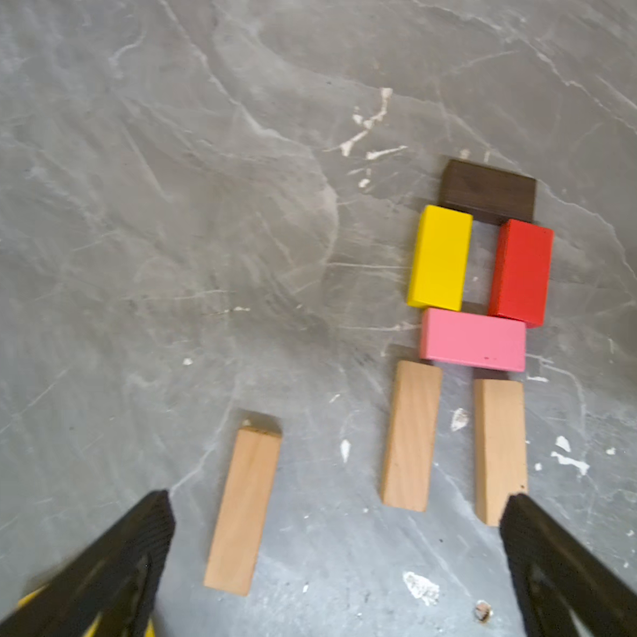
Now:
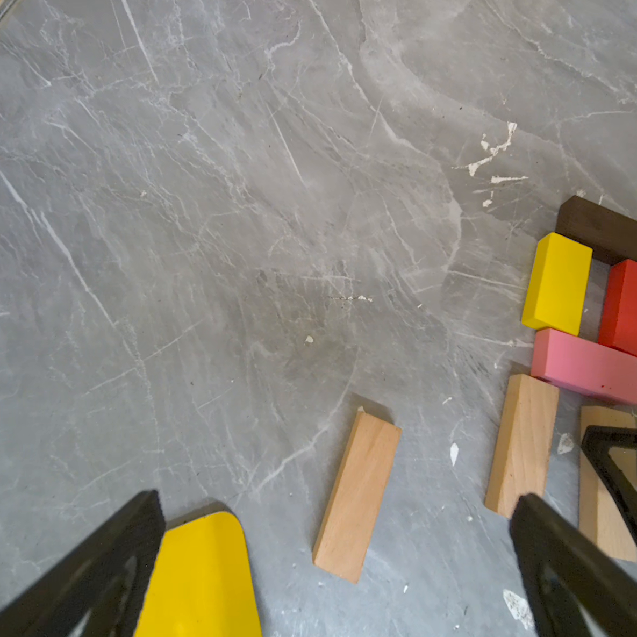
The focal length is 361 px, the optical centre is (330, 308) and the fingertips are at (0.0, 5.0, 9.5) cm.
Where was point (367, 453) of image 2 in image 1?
[247, 469]
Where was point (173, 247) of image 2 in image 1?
[36, 292]
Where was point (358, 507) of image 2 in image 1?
[243, 523]
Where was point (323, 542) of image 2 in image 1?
[210, 563]
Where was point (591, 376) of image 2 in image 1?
[475, 350]
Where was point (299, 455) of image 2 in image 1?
[187, 479]
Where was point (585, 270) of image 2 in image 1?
[464, 239]
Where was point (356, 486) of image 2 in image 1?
[239, 503]
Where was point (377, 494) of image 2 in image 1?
[261, 507]
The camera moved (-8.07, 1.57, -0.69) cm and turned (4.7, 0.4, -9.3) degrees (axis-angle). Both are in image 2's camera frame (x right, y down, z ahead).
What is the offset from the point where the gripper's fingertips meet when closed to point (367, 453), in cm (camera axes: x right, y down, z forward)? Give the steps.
Same point in image 1: (247, 469)
Lens distortion: small
Corrected for the turn = (247, 469) rotated by (-4.7, -0.4, 9.3) degrees = (213, 489)
Parallax in x = 213 - 367 = -154 px
Pixels from centre = 213 - 330 = -117 px
Depth = (focal length * move right - pixels from centre * move ahead) / parallax = (361 * (-8.07) - (-117) * (-0.69)) / (-154) = (-2913.27 - 80.73) / (-154) = -2994 / (-154) = 19.4 cm
Right of the camera ≈ 2.0 cm
Down from the camera ≈ 7.3 cm
From the fingertips = (right, down, depth) - fingertips = (2.0, 7.3, 19.4) - (0.0, 5.0, 9.5) = (2.0, 2.3, 9.9) cm
Would the fingertips close on that exact spot? no
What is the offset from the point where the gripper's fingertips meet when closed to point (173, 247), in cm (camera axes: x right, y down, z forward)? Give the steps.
Same point in image 1: (36, 292)
Lens distortion: small
Corrected for the turn = (36, 292) rotated by (-4.7, -0.4, 9.3) degrees = (38, 274)
Parallax in x = 38 - 173 = -135 px
Pixels from centre = 38 - 330 = -292 px
Depth = (focal length * move right - pixels from centre * move ahead) / parallax = (361 * (-8.07) - (-292) * (-0.69)) / (-135) = (-2913.27 - 201.48) / (-135) = -3114.75 / (-135) = 23.1 cm
Right of the camera ≈ -10.0 cm
Down from the camera ≈ -3.7 cm
From the fingertips = (right, down, depth) - fingertips = (-10.0, -3.7, 23.1) - (0.0, 5.0, 9.5) = (-10.0, -8.7, 13.6) cm
Would the fingertips close on that exact spot? no
